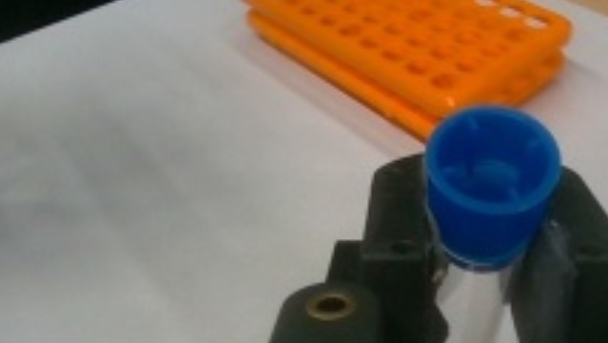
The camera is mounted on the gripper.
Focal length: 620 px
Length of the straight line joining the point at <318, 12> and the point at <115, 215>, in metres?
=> approximately 0.196 metres
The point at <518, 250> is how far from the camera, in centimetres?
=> approximately 8.1 centimetres
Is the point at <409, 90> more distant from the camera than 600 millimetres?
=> nope
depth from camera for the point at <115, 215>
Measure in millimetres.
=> approximately 404 millimetres
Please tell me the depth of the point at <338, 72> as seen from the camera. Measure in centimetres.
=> approximately 43.7 centimetres
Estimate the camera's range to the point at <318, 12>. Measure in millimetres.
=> approximately 455 millimetres
